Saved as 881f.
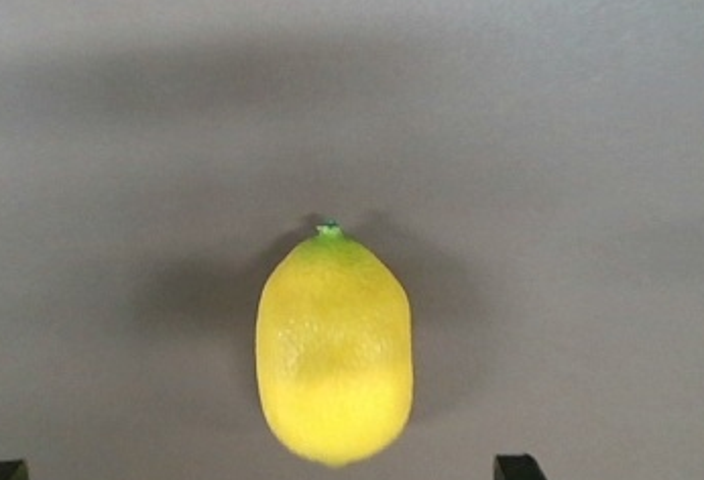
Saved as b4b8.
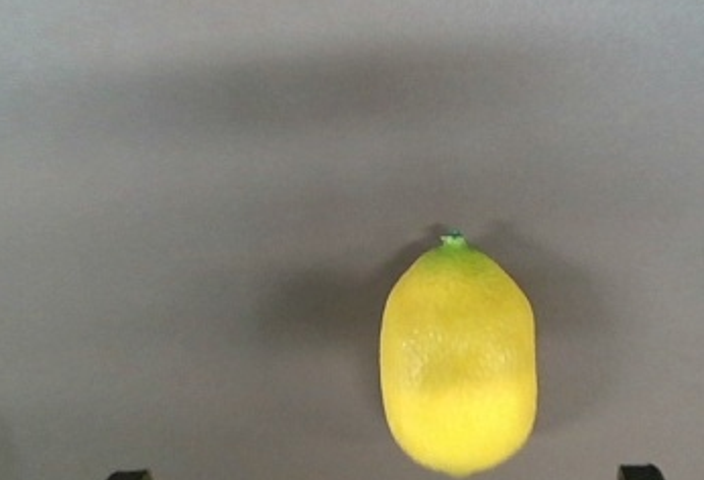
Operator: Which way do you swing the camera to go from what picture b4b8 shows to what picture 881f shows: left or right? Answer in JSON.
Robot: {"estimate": "right"}
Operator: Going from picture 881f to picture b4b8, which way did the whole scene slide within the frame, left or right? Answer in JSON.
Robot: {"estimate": "right"}
